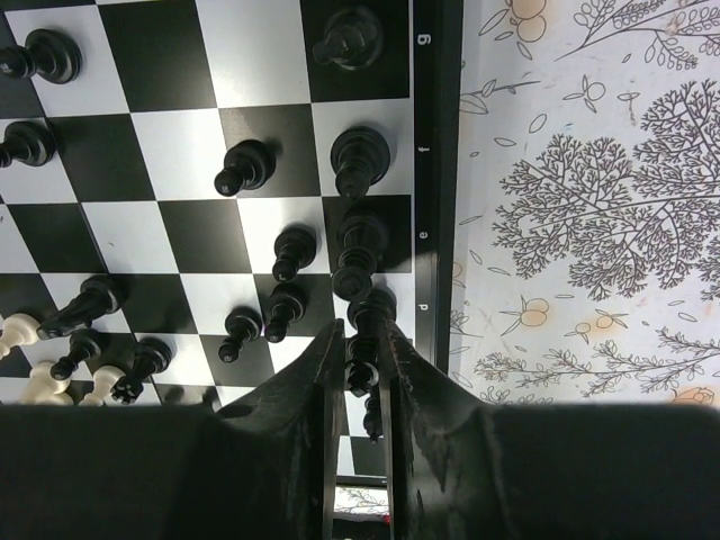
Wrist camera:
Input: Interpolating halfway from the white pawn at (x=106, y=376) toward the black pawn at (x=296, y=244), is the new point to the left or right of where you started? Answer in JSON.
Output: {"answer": "right"}
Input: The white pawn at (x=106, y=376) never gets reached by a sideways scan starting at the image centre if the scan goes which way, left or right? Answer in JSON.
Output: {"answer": "right"}
